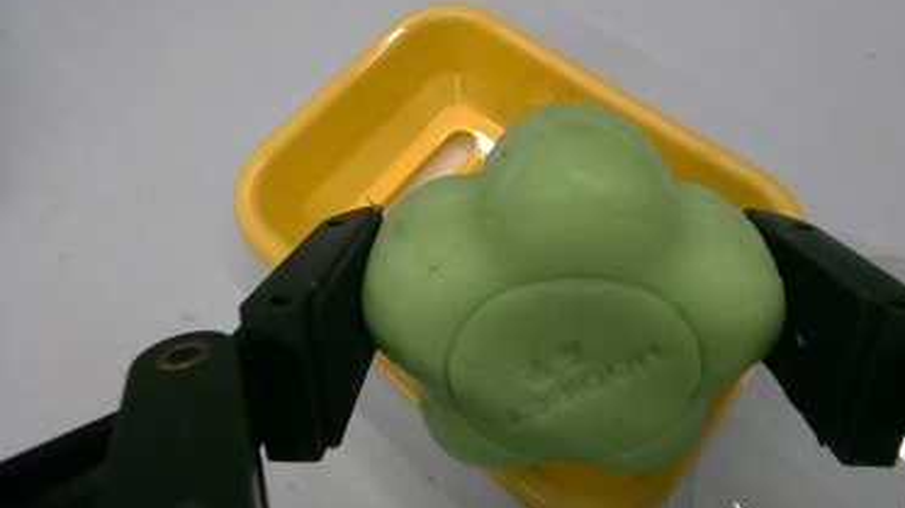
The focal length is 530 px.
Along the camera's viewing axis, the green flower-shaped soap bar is seven centimetres out.
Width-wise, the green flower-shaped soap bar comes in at five centimetres.
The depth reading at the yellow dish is seventeen centimetres.
